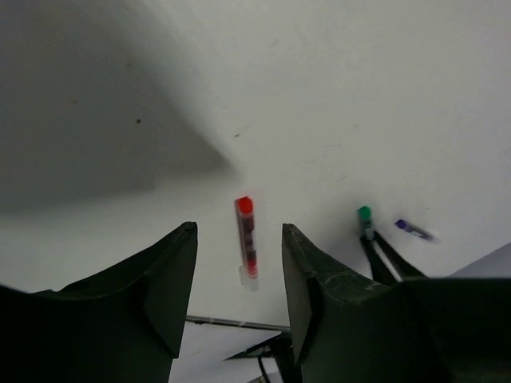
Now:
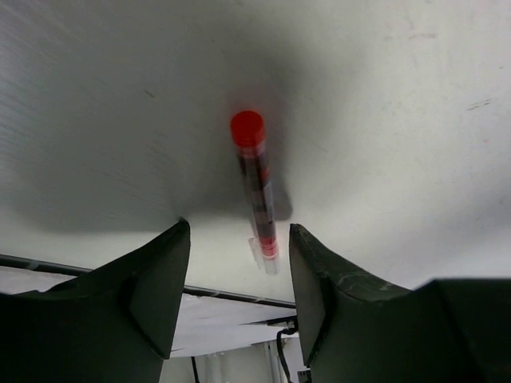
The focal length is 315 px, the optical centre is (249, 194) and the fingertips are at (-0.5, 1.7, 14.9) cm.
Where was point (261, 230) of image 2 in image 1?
[249, 256]
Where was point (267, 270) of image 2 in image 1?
[251, 289]
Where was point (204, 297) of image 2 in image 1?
[202, 324]
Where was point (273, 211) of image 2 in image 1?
[256, 243]
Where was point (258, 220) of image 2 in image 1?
[247, 250]
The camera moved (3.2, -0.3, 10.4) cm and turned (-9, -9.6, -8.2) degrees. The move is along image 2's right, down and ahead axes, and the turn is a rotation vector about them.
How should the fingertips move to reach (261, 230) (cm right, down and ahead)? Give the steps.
Match in image 1: (249, 256)
Lens distortion: small
Corrected for the turn = (249, 256) rotated by (9, 9.6, 8.2) degrees = (296, 209)
Parallax in x = 296 - 261 = 35 px
Pixels from centre = 296 - 249 = 47 px
Depth = (focal length * move right - pixels from centre * move ahead) / parallax = (315 * 3.2 - 47 * 10.4) / 35 = (1008 - 488.8) / 35 = 519.2 / 35 = 14.8 cm
Right of the camera = (x - centre x) * depth / focal length = (261 - 249) * 14.8 / 315 = 0.6 cm
Down from the camera = (y - centre y) * depth / focal length = (230 - 194) * 14.8 / 315 = 1.7 cm
From the fingertips = (right, down, depth) - fingertips = (0.6, 1.7, 14.8) - (-0.5, 1.7, 14.9) = (1.1, 0.0, -0.1) cm
If I closed now, would that point be between the fingertips? yes
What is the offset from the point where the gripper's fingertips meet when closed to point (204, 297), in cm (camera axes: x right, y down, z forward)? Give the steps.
Match in image 1: (202, 324)
Lens distortion: small
Corrected for the turn = (202, 324) rotated by (9, 9.6, 8.2) degrees = (243, 264)
Parallax in x = 243 - 204 = 39 px
Pixels from centre = 243 - 249 = -6 px
Depth = (focal length * move right - pixels from centre * move ahead) / parallax = (315 * 3.2 - (-6) * 10.4) / 39 = (1008 - (-62.4)) / 39 = 1070.4 / 39 = 27.4 cm
Right of the camera = (x - centre x) * depth / focal length = (204 - 249) * 27.4 / 315 = -3.9 cm
Down from the camera = (y - centre y) * depth / focal length = (297 - 194) * 27.4 / 315 = 9.0 cm
From the fingertips = (right, down, depth) - fingertips = (-3.9, 9.0, 27.4) - (-0.5, 1.7, 14.9) = (-3.4, 7.3, 12.5) cm
If I closed now, would that point be between the fingertips? no
